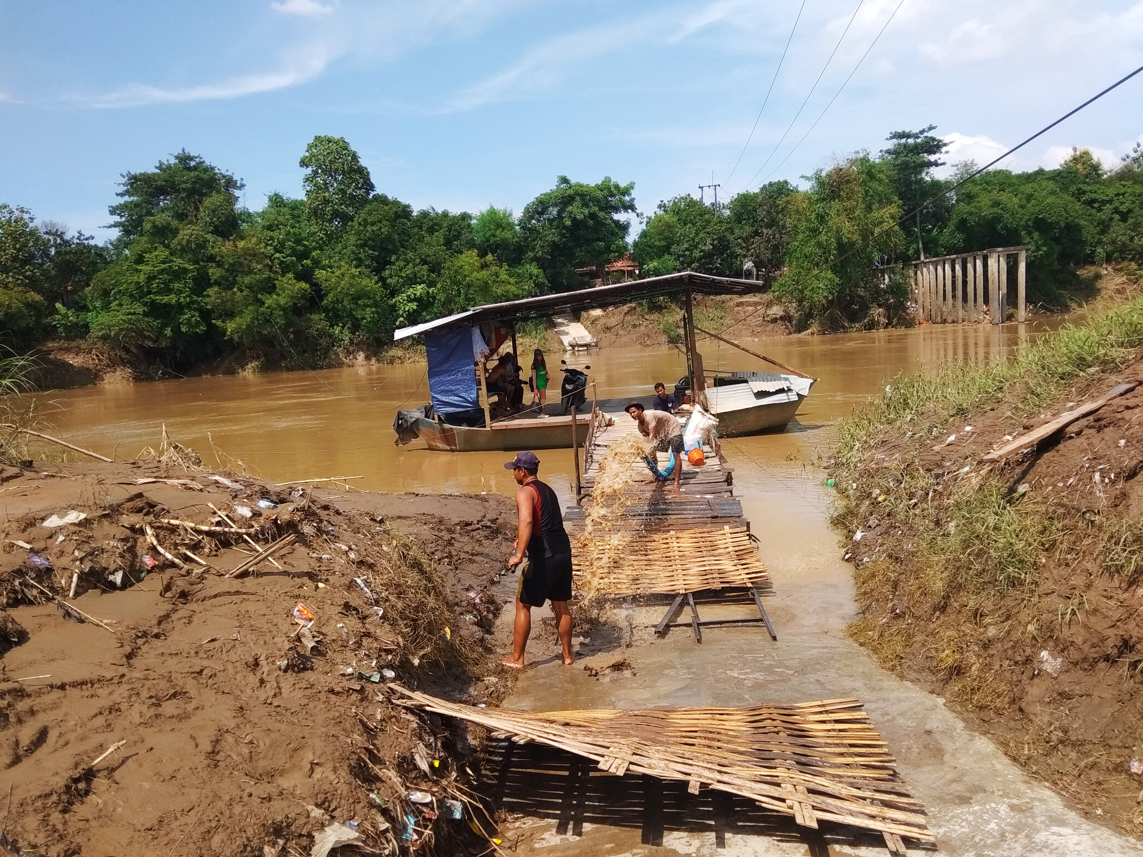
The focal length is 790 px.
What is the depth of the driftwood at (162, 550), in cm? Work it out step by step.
Edges: (143, 525), (185, 569)
Real size ≈ 34.7 cm
Size in the image = √((185 - 143)² + (569 - 525)²) = 61 px
Distance from the camera = focal length · real size / size in the image = 790 · 34.7 / 61 = 449.4 cm
